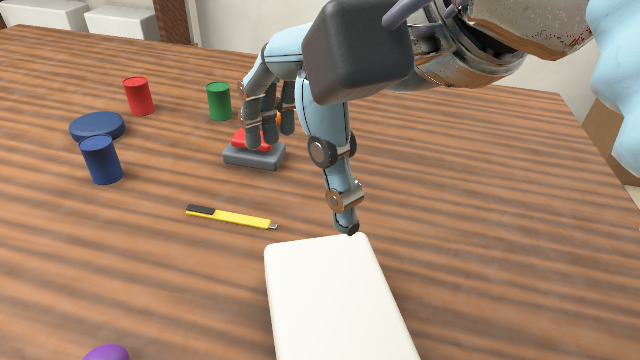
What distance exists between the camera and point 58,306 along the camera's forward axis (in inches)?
23.59

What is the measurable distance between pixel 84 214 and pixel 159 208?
14.6cm

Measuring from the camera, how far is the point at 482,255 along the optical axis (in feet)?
2.39

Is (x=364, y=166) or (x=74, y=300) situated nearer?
(x=74, y=300)

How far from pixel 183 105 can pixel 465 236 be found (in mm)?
886

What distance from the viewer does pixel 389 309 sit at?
0.52 metres

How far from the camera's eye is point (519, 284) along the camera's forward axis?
26.73 inches

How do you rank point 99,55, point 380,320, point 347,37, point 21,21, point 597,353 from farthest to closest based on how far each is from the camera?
point 21,21, point 99,55, point 597,353, point 380,320, point 347,37

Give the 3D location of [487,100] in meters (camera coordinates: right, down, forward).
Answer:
(0.579, -0.275, 1.282)

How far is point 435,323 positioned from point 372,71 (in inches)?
24.42

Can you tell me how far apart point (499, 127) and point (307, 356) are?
0.96 meters

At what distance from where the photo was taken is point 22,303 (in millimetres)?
600

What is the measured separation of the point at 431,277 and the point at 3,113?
1224 mm

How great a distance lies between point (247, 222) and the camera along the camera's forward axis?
29.72 inches

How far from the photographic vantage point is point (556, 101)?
130.4 centimetres

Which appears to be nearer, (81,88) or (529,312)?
(529,312)

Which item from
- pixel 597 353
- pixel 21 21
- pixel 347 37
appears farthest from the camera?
pixel 21 21

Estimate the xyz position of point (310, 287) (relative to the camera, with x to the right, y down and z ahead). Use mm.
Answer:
(-14, 158, 545)

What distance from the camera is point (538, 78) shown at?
2.64 meters

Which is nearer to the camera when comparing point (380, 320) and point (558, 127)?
point (380, 320)

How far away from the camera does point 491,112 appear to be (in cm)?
121.3

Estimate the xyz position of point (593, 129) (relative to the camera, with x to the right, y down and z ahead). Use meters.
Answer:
(1.729, -0.319, 2.344)

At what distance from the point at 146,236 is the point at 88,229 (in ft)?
0.39
